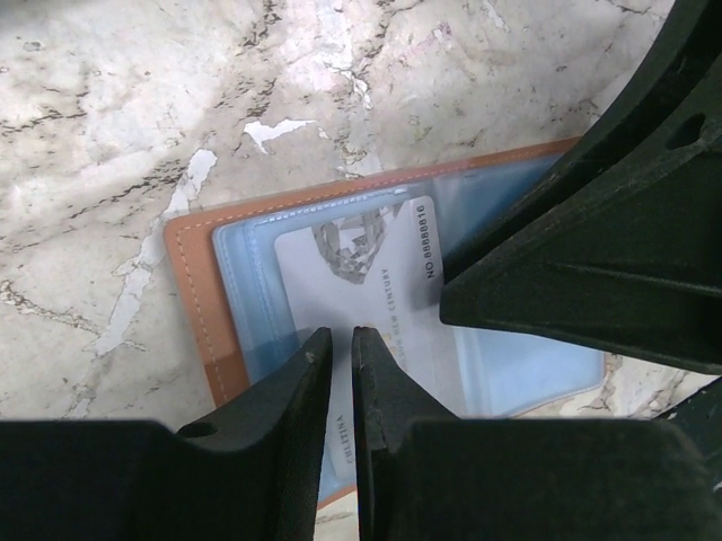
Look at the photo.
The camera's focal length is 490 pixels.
**Question:** Calculate the distance from the point at (388, 159) to the point at (392, 322). (in inches) No need to be exact.
**Answer:** 2

**Question:** Does the gap between the lens and the point at (388, 159) exceed 8 in? (yes/no)
**Answer:** no

**Question:** Camera-to-point at (167, 388) range? (in inches) No need to be exact.
**Answer:** 6

**Question:** Is the point at (392, 322) or the point at (367, 334) the nearer one?
**Answer:** point at (367, 334)

